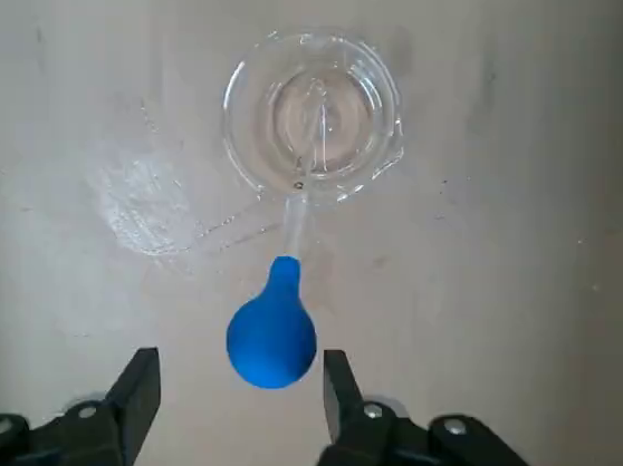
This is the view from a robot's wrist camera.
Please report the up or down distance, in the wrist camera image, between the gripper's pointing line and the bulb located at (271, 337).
I'd say 1.3 cm up.
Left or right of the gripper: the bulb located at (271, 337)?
Right.
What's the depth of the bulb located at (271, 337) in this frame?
It's 14.9 cm away.
